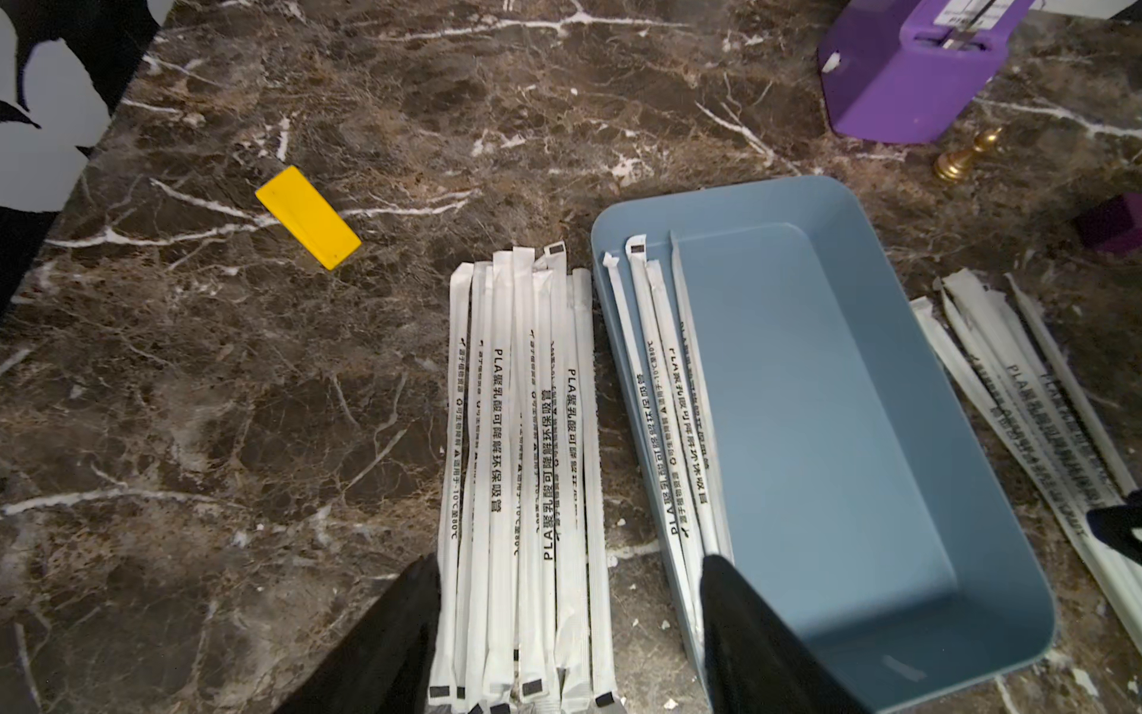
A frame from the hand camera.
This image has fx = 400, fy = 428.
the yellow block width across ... 3.0 centimetres.
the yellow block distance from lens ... 25.5 centimetres.
